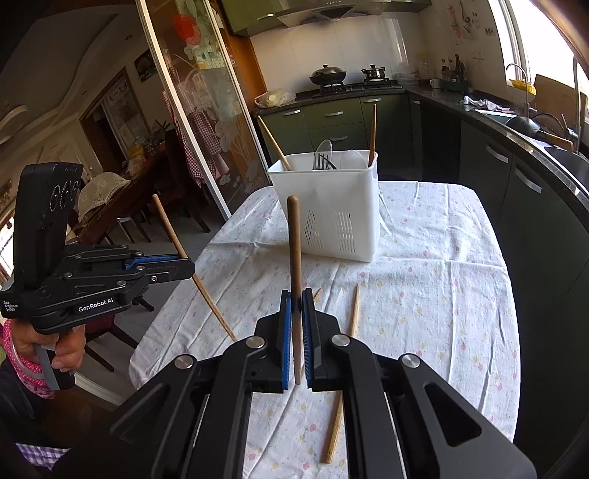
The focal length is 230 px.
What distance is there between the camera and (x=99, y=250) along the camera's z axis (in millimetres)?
152

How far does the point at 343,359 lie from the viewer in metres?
0.072

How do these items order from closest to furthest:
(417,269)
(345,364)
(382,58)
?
(345,364)
(417,269)
(382,58)

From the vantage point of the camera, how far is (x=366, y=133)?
1.627 meters

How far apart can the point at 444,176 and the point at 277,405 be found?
1.365 meters

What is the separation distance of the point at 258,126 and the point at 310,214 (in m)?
1.755

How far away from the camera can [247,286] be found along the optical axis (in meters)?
0.366

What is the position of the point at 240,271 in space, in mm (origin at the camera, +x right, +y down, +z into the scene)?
(-95, 50, 402)

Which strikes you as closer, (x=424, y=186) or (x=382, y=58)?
(x=424, y=186)

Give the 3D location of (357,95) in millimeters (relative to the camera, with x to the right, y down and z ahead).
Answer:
(495, -1127, 1418)

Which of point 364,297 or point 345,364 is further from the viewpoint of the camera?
point 364,297

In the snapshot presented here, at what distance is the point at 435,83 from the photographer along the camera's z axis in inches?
47.40

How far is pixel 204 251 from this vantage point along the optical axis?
483mm

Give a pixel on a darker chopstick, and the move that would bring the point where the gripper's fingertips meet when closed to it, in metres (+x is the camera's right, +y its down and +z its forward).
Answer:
[294, 240], offset (0.000, -0.038, -0.012)

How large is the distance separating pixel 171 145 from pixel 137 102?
5.932 ft

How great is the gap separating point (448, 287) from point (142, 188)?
2129mm

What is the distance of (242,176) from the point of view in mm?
1529

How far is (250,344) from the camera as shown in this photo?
3.04 inches
